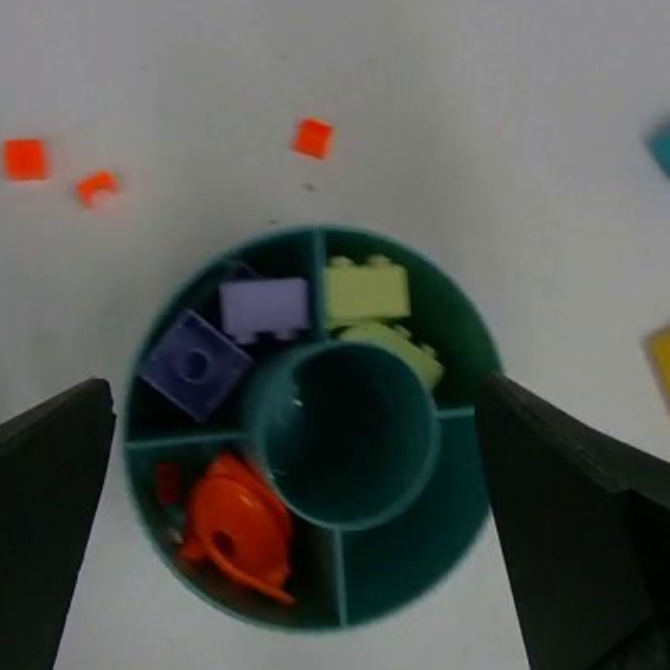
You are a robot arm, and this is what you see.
Ignoring sideways offset, the small orange tile at 22,154 is ahead of the fingertips along the approach axis by 16.7cm.
The side of the gripper that the small orange tile at 22,154 is on is the left.
